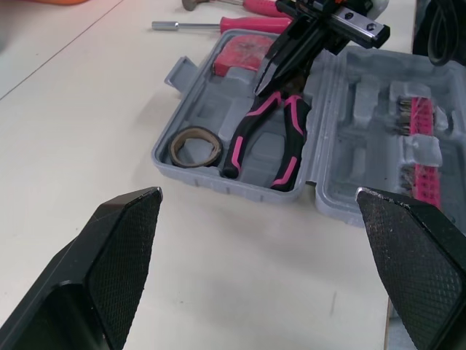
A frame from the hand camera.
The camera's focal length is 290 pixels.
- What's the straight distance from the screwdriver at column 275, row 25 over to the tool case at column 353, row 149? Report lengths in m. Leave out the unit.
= 0.188
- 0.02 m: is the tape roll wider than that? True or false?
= true
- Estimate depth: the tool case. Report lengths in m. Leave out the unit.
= 0.235
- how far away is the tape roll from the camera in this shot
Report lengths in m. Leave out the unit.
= 0.243
